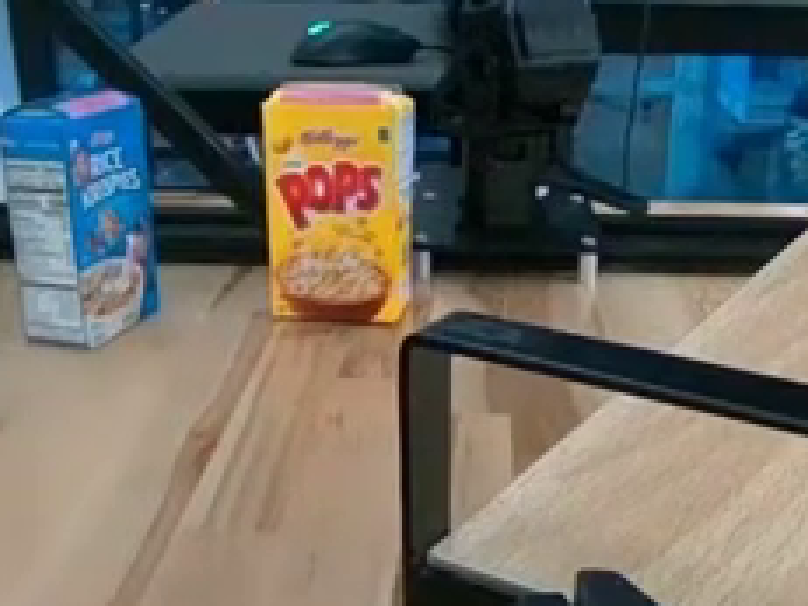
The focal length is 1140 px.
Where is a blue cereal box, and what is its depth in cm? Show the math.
Pixel: (78, 141)
Edges: (69, 95), (97, 346)
Size in pixels = √((97 − 69)² + (346 − 95)²) = 253 px
Real size ≈ 13.0 cm
Depth = focal length × real size / size in pixels = 1140 × 13.0 / 253 = 58.6 cm
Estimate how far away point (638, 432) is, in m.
0.187
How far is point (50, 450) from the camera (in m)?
0.503
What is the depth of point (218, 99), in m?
1.060
